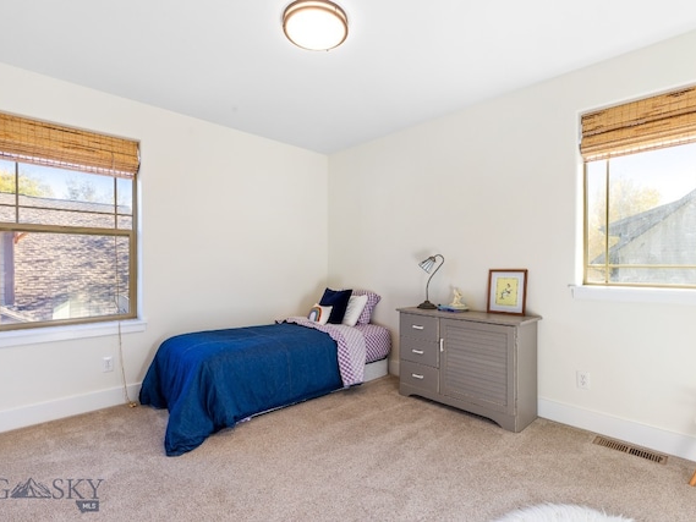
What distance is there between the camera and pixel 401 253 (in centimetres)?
388

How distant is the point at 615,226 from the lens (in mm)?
2666

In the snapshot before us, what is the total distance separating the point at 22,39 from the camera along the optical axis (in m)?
2.33

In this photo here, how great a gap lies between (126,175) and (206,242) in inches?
35.0

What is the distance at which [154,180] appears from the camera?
3.32m

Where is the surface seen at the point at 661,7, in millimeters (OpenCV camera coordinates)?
(1695, -1371, 2016)

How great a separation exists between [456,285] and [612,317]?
1.19 metres

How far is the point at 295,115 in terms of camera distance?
11.5 ft

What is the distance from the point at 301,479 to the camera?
2.03m

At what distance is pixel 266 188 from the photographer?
4.16 m

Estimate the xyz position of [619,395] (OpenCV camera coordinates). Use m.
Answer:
(1.82, 0.90, 2.50)

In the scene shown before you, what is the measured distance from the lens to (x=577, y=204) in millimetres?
2700

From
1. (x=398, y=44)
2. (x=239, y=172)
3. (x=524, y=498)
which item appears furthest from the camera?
(x=239, y=172)

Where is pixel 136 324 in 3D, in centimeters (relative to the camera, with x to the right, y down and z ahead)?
(-183, 55, 320)

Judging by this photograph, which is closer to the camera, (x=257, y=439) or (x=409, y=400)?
(x=257, y=439)

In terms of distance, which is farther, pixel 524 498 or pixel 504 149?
pixel 504 149

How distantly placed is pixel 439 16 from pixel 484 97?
120cm

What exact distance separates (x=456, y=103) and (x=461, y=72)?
0.53m

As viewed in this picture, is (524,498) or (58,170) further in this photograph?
(58,170)

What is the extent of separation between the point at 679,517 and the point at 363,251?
10.4ft

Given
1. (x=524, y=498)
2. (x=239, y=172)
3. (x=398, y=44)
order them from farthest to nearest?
(x=239, y=172) → (x=398, y=44) → (x=524, y=498)

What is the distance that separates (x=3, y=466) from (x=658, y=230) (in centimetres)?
432

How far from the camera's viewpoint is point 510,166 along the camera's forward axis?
3040 mm
